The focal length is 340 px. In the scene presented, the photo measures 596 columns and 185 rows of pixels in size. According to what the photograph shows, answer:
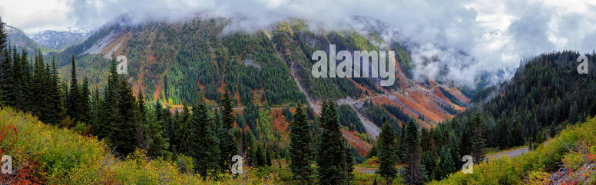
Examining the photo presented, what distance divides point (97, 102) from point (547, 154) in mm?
77849

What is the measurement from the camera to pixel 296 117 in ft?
136

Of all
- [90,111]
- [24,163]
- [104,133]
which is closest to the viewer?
[24,163]

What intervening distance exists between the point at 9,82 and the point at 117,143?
2464 cm

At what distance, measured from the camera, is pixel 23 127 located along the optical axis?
1871cm

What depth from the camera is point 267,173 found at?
179ft

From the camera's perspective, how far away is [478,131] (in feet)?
205

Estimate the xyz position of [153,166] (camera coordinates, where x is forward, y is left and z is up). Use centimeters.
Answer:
(2914, 1092, -592)

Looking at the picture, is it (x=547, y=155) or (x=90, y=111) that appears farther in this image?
(x=90, y=111)

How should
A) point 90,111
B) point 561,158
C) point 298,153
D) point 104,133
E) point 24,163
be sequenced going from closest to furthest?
point 24,163
point 561,158
point 298,153
point 104,133
point 90,111

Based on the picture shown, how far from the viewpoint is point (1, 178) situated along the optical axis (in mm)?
13977

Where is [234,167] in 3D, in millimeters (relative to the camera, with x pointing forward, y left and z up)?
(42681, 6978, -9195)

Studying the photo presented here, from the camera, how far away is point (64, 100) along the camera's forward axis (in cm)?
6537

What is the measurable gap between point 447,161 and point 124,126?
51.7 m

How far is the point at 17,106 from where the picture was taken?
2198 inches

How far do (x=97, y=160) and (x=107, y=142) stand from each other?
30.1m

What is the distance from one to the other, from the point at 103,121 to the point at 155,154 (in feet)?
27.1

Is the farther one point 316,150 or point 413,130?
point 413,130

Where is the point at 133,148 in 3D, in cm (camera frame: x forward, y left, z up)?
(4713, 2006, -722)

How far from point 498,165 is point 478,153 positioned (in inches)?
1553

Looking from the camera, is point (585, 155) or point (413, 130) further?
point (413, 130)

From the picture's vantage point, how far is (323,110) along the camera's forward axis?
1571 inches

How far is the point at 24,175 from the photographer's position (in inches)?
592
